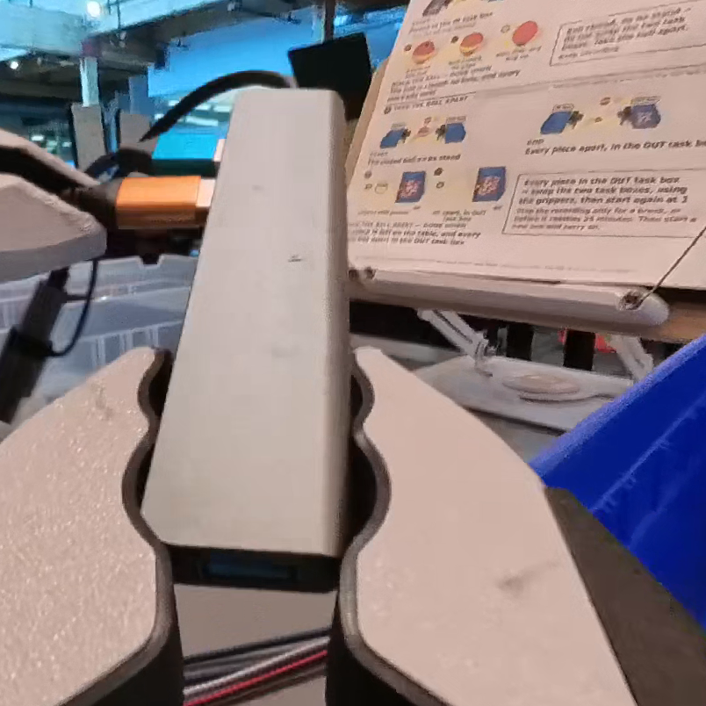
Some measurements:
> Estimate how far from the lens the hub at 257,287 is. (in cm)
Close to 12.4 cm.
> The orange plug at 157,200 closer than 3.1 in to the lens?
no
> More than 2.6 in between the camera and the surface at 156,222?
yes
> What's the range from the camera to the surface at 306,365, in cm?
Estimated at 11.1 cm.
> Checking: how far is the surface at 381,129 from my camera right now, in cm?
About 61.2 cm from the camera.
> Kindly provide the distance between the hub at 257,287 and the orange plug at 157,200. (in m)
Around 0.040 m.
